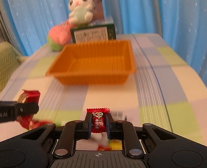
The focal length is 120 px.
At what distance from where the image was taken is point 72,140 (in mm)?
67

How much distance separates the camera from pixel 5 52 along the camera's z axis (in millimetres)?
1018

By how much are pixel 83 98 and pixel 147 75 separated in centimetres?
21.9

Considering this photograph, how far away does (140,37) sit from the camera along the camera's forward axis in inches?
26.50

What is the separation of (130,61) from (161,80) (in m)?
0.118

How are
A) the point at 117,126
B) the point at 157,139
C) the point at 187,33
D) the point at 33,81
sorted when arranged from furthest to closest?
1. the point at 187,33
2. the point at 33,81
3. the point at 117,126
4. the point at 157,139

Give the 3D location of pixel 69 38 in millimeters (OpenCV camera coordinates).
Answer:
(-177, -240, 616)

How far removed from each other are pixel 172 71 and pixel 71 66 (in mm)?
385

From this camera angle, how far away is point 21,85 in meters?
0.448

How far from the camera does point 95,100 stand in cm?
34.6

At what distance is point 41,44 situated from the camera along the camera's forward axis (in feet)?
3.889

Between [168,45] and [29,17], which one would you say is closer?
[168,45]

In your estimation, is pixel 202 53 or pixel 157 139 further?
pixel 202 53

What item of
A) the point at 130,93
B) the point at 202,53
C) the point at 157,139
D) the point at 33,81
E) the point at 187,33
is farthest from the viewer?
the point at 202,53

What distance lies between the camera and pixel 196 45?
675mm

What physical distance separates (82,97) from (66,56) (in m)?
0.216

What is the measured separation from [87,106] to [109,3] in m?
0.653

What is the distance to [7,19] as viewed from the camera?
3.273 feet

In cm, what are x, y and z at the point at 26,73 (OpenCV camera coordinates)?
(-36.2, -5.0, 51.9)

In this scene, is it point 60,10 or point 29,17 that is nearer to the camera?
point 60,10

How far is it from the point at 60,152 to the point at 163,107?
297 mm

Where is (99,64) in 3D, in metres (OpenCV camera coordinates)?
(-0.016, -0.073, 0.477)

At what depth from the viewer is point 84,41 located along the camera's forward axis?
1.837 feet
